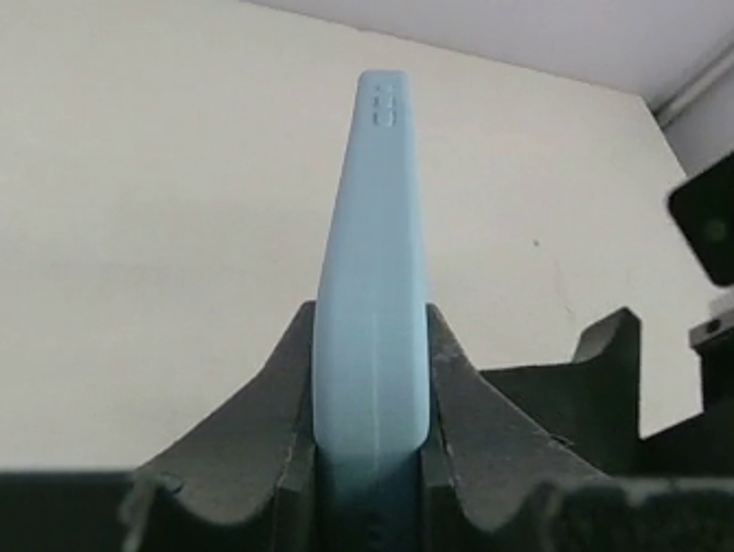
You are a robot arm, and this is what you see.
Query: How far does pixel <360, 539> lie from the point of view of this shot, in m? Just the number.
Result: 0.089
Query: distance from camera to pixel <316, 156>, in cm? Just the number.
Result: 62.9
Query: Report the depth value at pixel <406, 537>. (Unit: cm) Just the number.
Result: 8.9
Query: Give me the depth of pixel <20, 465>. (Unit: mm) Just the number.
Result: 409
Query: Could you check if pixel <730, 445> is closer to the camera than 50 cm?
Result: Yep.
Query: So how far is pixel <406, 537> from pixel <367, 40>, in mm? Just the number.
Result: 693
